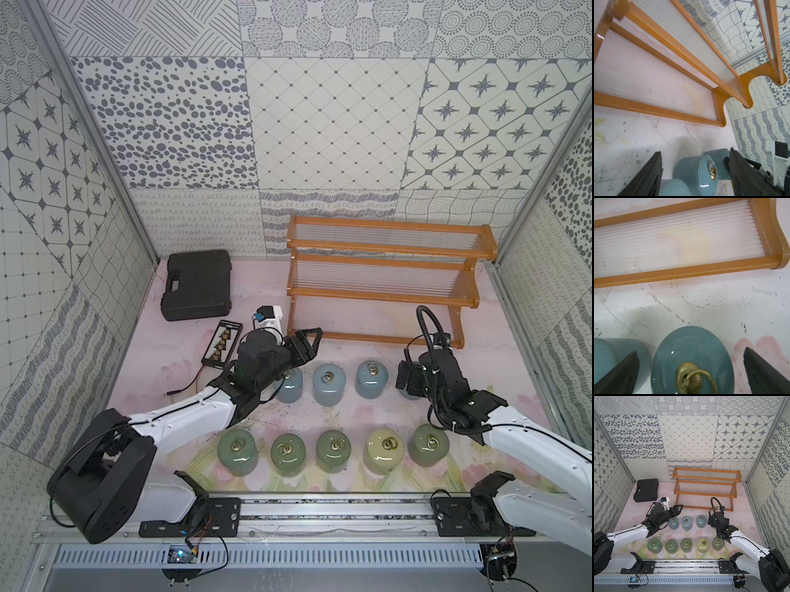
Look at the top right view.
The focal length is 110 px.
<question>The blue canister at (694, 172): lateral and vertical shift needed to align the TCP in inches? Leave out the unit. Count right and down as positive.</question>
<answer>(-0.2, +5.6)</answer>
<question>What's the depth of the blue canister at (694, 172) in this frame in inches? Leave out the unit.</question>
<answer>8.7</answer>
